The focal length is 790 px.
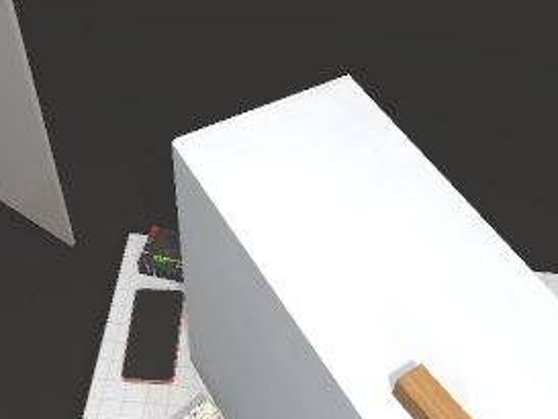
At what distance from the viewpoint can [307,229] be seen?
69.0 centimetres

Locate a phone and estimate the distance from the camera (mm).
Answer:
(154, 336), 1084 mm

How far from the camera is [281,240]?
681 millimetres

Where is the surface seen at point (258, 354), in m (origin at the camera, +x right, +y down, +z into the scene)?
(-0.020, 0.140, 0.760)

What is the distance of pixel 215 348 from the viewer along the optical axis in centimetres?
91.1

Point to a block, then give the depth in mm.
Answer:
(438,415), 557 mm

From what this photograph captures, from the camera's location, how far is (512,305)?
64.9cm

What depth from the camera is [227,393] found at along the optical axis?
943mm

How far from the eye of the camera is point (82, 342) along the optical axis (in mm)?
2080

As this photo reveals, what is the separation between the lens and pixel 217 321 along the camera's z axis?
85.5cm

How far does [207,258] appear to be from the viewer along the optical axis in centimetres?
79.4
